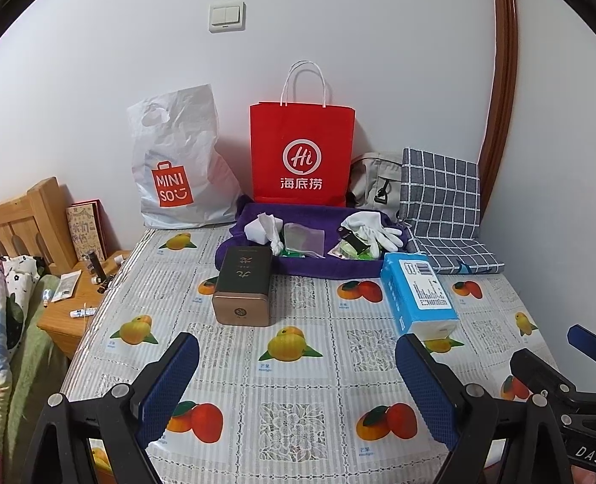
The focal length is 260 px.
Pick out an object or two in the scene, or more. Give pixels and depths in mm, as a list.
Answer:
- white plastic shopping bag (178, 168): 471 mm
- purple fabric tray (301, 266): 466 mm
- tabletop (301, 377): 312 mm
- crumpled white cloth (263, 230): 520 mm

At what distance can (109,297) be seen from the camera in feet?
1.287

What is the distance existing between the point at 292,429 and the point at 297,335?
145 millimetres

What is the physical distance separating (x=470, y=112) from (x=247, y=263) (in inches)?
30.76

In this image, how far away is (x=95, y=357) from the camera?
28.8 centimetres

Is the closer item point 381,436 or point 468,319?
point 381,436

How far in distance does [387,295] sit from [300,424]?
26.9cm

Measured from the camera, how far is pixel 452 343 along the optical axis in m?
0.358

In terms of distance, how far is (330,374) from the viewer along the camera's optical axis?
0.317 m

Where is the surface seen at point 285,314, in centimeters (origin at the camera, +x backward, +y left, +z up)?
(-40.4, 2.0, -11.5)

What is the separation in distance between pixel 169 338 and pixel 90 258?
0.515m

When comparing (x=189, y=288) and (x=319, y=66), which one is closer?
(x=189, y=288)

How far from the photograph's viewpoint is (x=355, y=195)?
0.643 m

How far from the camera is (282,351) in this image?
13.61 inches

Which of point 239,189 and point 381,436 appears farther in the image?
point 239,189

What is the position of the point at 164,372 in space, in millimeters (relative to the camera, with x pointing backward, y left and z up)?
(-75, 48, -45)

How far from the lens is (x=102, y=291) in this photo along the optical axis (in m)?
0.616

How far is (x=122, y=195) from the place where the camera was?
0.701m
